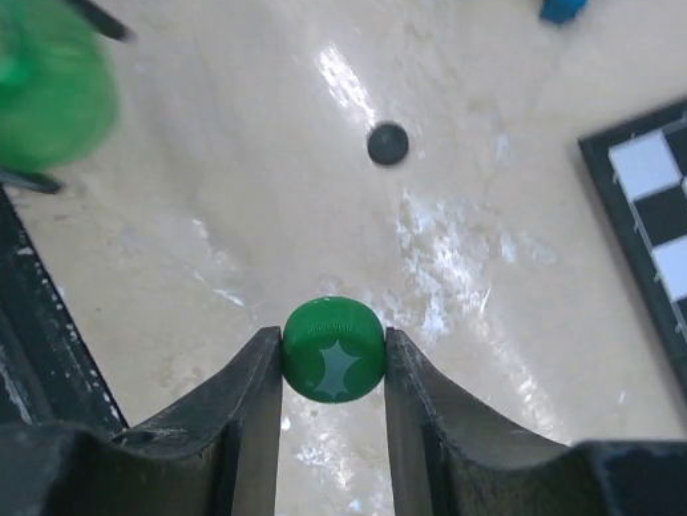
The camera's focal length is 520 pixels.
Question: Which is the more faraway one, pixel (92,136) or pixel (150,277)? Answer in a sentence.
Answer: When pixel (92,136) and pixel (150,277) are compared by camera distance, the farther is pixel (150,277).

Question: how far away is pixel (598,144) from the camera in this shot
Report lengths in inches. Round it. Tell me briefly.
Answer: The range from the camera to pixel (598,144) is 14 inches.

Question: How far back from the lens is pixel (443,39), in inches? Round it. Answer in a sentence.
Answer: Seen from the camera, pixel (443,39) lies at a depth of 15 inches.

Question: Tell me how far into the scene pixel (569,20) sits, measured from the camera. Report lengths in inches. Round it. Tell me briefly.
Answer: The camera's distance to pixel (569,20) comes out to 14 inches.

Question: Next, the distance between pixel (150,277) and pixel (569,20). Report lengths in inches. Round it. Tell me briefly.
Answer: The distance from pixel (150,277) to pixel (569,20) is 14 inches.

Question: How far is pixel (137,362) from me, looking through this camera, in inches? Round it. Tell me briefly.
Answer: The camera sees pixel (137,362) at a depth of 15 inches.

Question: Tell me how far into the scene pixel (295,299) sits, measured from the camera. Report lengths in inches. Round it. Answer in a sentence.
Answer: Relative to the camera, pixel (295,299) sits at a depth of 15 inches.

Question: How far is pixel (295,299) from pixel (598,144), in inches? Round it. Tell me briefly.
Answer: The distance separating pixel (295,299) and pixel (598,144) is roughly 9 inches.

